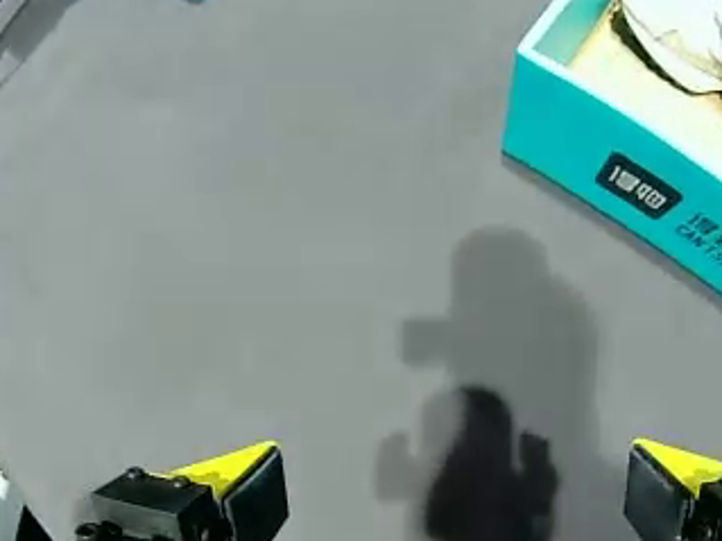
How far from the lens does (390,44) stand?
425 mm

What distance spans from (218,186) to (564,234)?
309 millimetres

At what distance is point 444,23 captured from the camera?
419mm

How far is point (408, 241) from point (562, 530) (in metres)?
0.266

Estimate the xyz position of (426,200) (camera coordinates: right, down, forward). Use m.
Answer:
(0.053, -0.058, 0.387)

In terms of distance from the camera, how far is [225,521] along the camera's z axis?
0.284ft

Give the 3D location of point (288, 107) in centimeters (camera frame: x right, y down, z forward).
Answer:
(-7.2, -15.2, 43.3)

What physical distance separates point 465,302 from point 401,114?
17.4 centimetres

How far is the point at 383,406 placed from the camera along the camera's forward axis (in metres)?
0.363

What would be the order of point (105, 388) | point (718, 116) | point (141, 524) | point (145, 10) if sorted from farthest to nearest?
point (145, 10)
point (105, 388)
point (718, 116)
point (141, 524)

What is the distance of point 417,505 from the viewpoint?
1.124ft

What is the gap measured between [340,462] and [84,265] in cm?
33.3

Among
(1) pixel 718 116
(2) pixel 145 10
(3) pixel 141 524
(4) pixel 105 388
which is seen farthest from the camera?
(2) pixel 145 10

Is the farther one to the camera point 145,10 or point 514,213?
point 145,10

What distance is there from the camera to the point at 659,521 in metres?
0.080

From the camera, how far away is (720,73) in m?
0.304

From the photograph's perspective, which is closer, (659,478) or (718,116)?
(659,478)

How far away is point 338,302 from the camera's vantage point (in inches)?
15.21

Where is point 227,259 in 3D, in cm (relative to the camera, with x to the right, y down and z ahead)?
(-11.9, -1.0, 41.6)

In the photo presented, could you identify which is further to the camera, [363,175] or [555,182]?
[363,175]

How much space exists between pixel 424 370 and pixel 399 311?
0.050 metres

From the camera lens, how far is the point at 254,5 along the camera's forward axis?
0.475 metres

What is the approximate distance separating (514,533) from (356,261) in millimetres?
253
